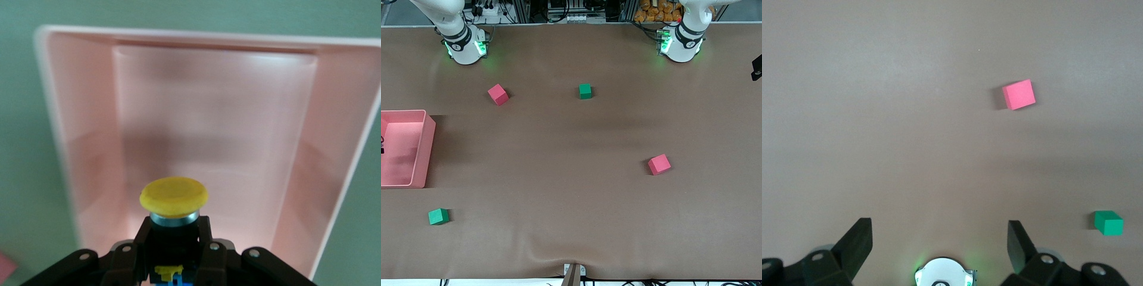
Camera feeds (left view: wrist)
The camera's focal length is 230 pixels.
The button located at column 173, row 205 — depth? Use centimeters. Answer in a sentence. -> From where the picture was taken, the button located at column 173, row 205 is about 13.2 centimeters away.
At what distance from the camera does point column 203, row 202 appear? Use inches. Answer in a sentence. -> The distance between the lens and point column 203, row 202 is 5.5 inches.
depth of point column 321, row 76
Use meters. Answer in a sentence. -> Point column 321, row 76 sits 0.230 meters from the camera.
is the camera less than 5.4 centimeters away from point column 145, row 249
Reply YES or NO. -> NO
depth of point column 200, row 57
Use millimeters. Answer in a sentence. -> From where the picture was taken, point column 200, row 57 is about 248 millimeters away.
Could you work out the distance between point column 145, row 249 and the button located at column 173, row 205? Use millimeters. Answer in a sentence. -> From point column 145, row 249 to the button located at column 173, row 205 it is 28 millimeters.
